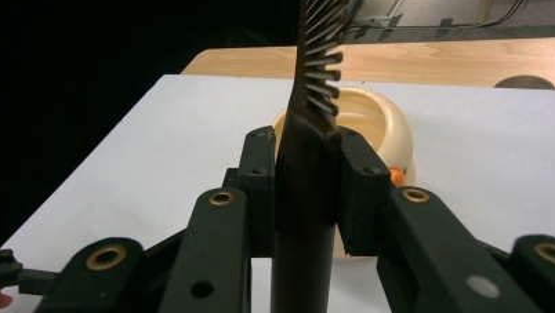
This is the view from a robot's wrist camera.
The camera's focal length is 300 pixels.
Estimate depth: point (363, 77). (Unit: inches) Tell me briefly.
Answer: Point (363, 77) lies at roughly 15.3in from the camera.
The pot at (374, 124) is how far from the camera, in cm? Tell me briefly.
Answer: In this image, the depth of the pot at (374, 124) is roughly 21.4cm.
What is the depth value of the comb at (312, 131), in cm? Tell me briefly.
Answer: The distance between the lens and the comb at (312, 131) is 8.5cm.
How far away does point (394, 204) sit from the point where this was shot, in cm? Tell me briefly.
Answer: Along the camera's viewing axis, point (394, 204) is 7.2cm out.
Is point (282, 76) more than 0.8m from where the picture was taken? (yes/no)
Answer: No.
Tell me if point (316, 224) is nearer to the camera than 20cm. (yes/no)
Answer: Yes.
